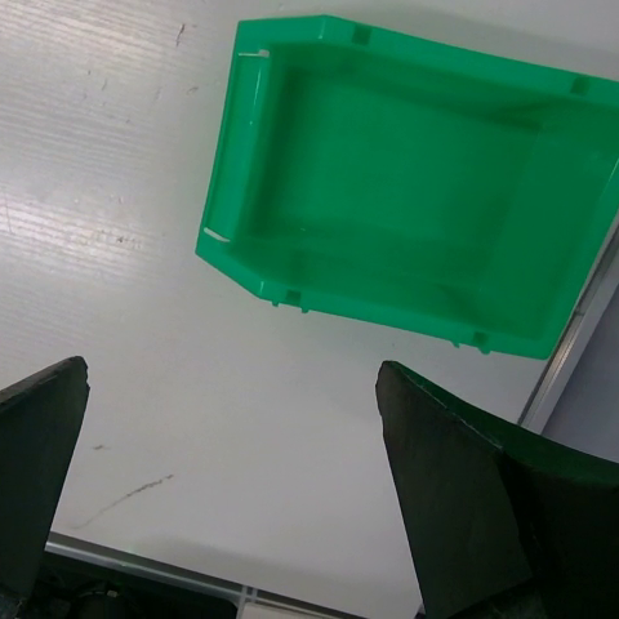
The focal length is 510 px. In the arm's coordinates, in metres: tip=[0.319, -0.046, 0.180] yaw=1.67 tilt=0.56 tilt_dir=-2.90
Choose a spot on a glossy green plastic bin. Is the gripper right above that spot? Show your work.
Glossy green plastic bin: at (412, 183)
Spot straight below the gripper: (257, 282)
Gap right in the picture ≈ 0.081 m
Gap up in the picture ≈ 0.040 m
Picture right, in the arm's axes = (cos(yaw), sin(yaw)) = (cos(1.67), sin(1.67)) = (-0.099, 0.995)
Picture up, in the arm's axes = (-sin(yaw), cos(yaw)) = (-0.995, -0.099)
Move = gap right × picture right + gap up × picture up = 0.081 × (-0.099, 0.995) + 0.040 × (-0.995, -0.099) = (-0.048, 0.077) m
New position = tip + move = (0.319, -0.046) + (-0.048, 0.077) = (0.271, 0.031) m
Length of the move = √((-0.048)² + 0.077²) = 0.091 m
Lined up (within 0.02 m)? 0.091 ≥ 0.02, so no
